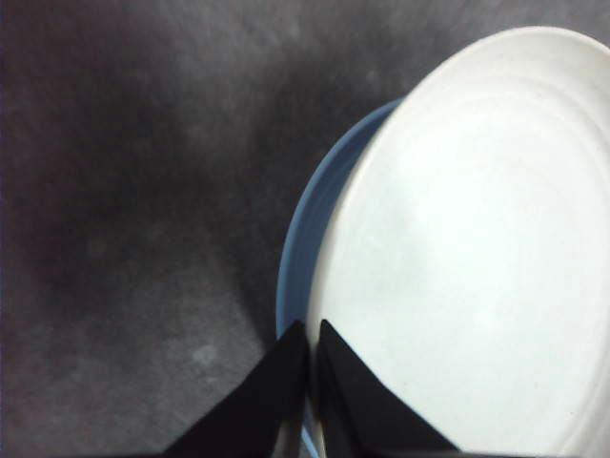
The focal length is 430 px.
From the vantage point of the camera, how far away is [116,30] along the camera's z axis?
17.6cm

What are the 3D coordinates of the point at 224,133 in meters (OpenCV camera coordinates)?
(-0.038, -0.042, 0.189)

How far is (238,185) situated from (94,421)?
4.13 inches

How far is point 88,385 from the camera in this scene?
0.157 metres

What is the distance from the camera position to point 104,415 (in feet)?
0.519

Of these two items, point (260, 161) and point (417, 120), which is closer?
point (417, 120)

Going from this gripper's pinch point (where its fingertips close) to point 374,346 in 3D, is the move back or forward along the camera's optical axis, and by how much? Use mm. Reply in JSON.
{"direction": "forward", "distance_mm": 24}

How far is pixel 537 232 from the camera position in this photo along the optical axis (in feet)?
0.613

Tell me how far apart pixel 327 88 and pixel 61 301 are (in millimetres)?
148

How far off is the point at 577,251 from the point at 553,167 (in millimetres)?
42

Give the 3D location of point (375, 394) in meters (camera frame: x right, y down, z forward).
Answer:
(0.012, 0.032, 0.083)

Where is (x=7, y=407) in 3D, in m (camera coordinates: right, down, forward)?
(-0.103, 0.060, 0.146)

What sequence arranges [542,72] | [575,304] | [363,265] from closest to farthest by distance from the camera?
[363,265], [542,72], [575,304]

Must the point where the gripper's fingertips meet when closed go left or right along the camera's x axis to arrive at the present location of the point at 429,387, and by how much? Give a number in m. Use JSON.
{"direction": "right", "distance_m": 0.042}

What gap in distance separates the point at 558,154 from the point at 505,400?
0.108m

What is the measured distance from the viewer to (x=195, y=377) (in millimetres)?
173

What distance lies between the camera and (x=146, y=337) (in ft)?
0.549

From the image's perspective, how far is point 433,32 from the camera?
0.245m

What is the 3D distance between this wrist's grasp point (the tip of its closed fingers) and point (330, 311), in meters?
0.018

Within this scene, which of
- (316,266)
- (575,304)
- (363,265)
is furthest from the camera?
(575,304)

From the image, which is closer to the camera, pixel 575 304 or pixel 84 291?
pixel 84 291

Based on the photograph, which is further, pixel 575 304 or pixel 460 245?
pixel 575 304

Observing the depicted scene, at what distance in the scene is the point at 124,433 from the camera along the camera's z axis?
0.160 metres

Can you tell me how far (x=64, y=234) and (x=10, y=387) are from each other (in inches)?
2.17

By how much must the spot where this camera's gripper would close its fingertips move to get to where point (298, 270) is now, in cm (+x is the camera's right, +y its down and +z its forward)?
(-0.7, -1.2, 5.8)

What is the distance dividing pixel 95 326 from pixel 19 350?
0.025 metres

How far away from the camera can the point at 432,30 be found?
0.245m
